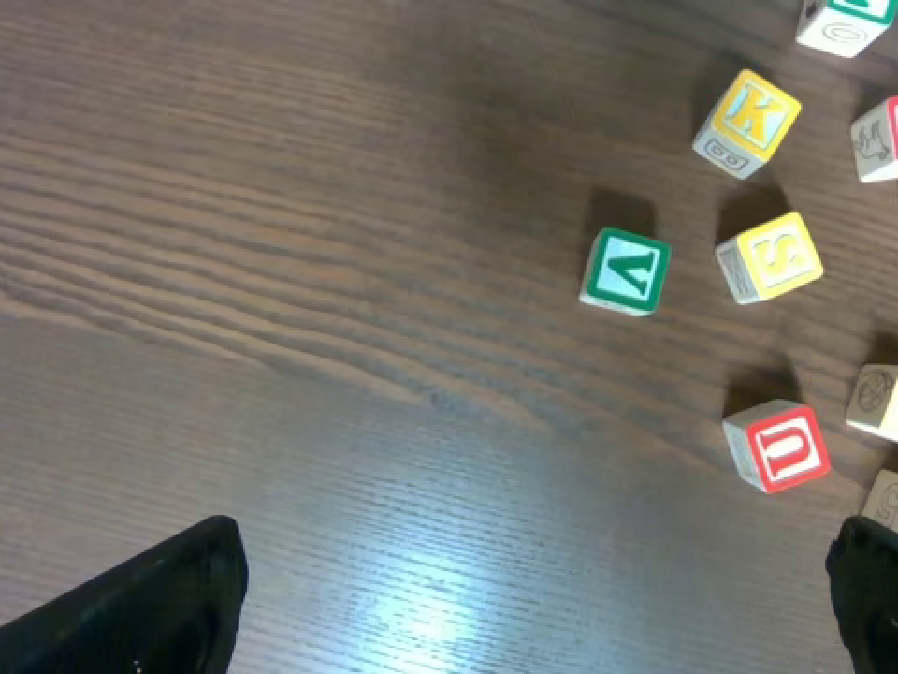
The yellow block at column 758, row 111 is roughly 1.2 inches across.
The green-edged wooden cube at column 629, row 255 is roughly 1.3 inches across.
